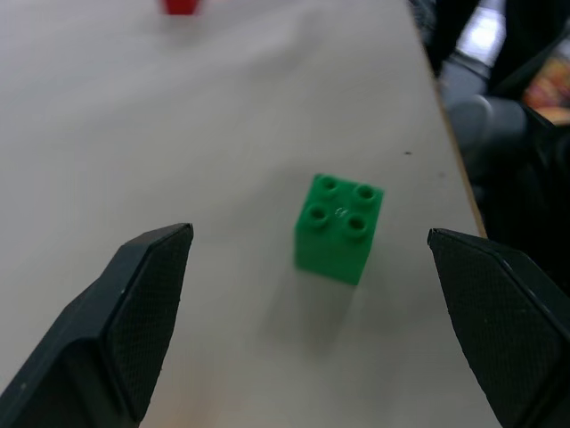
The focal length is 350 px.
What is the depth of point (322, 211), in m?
0.141
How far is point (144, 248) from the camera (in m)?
0.074
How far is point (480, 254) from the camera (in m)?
0.078
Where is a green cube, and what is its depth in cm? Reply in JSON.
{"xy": [335, 227], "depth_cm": 13.8}
